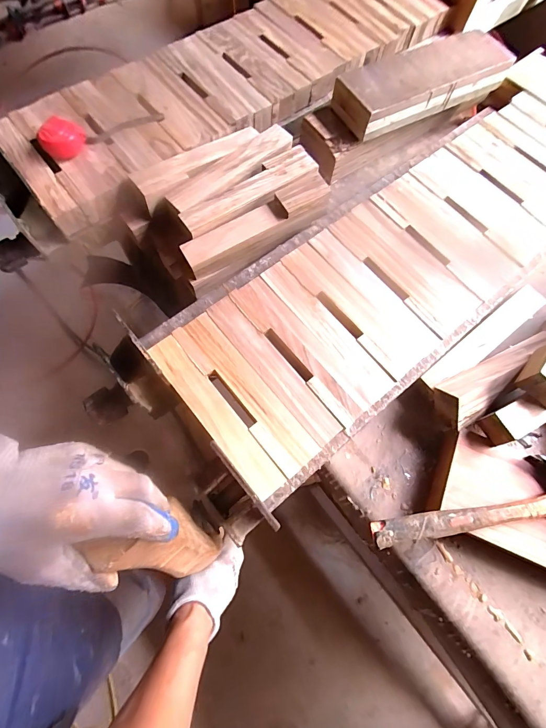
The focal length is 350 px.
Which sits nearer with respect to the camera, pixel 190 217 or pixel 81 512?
pixel 81 512

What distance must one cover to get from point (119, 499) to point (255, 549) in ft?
3.39

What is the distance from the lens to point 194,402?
464 millimetres

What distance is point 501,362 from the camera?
533 mm

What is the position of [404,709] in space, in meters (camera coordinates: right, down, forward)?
(0.393, 1.035, 1.044)

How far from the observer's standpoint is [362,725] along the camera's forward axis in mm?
1038

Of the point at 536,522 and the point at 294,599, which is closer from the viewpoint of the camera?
the point at 536,522

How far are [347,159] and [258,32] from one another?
12.48 inches

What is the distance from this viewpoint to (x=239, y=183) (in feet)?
1.91

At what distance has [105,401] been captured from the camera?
49.4 centimetres

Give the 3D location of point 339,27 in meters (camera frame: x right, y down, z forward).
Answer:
(0.137, -0.691, 0.717)

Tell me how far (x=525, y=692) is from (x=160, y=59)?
1.18 metres

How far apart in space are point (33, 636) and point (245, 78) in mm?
915

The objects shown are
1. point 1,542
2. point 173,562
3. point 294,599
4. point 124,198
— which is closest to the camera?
point 1,542

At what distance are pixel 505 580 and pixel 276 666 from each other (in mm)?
906

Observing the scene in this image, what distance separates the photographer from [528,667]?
0.46 metres

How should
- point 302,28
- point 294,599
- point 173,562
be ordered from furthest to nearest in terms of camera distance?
point 294,599
point 302,28
point 173,562

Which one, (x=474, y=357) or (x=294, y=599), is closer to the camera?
(x=474, y=357)

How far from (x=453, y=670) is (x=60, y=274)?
187.9 centimetres

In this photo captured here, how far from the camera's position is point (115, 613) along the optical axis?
0.59 metres

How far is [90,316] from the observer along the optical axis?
1410mm

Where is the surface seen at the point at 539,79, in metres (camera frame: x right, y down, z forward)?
(0.564, -0.602, 0.737)

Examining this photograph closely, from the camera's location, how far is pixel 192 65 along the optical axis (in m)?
0.68
